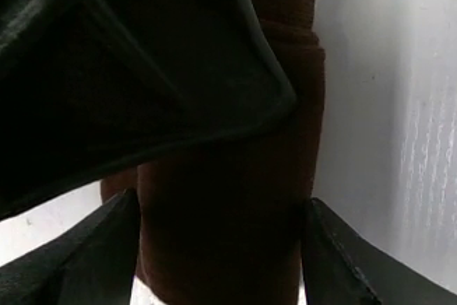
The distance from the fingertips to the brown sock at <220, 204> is 0.3 cm.
